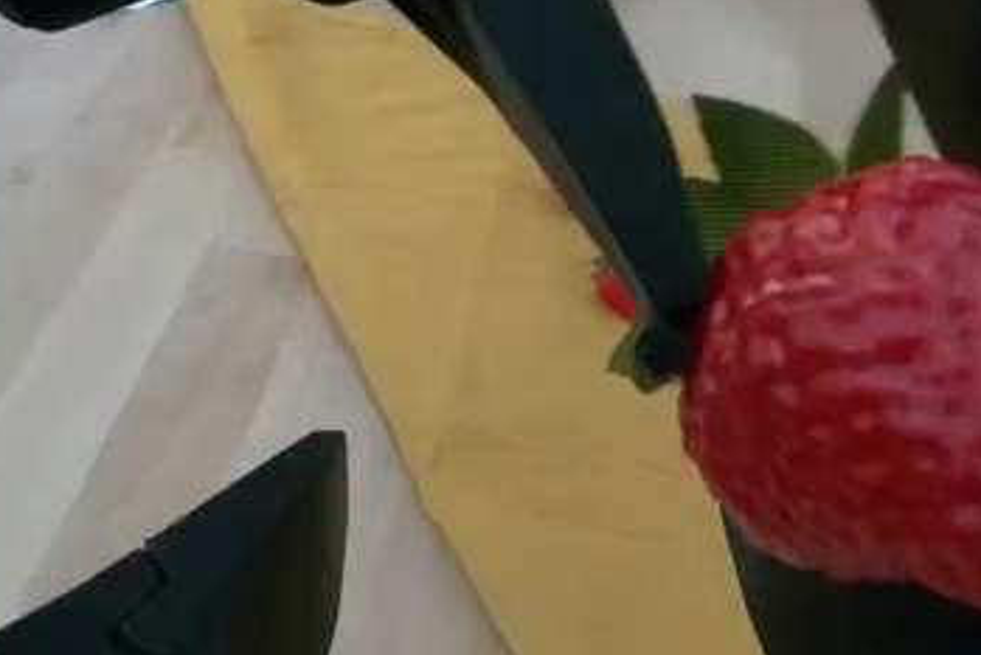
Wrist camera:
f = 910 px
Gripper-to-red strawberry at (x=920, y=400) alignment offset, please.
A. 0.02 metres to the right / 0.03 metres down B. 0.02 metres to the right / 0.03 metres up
B
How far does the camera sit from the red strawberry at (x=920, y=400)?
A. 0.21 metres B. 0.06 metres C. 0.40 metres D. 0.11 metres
B
